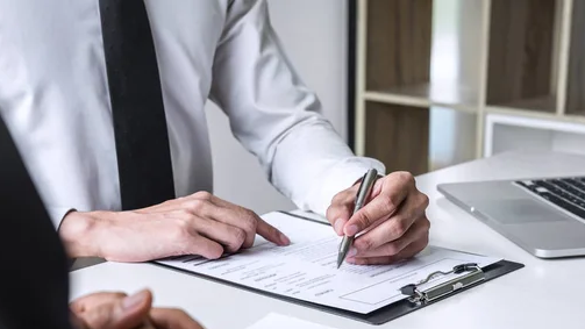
How long is it, the printed form on clipboard at pixel 322,272? Use cm.
about 34cm
Give the depth of the silver pen at pixel 356,208 relative to the camera. Use cm.
about 143cm
How far off is the black clipboard at pixel 387,309 from whoever took this picture? Use cm.
about 126cm
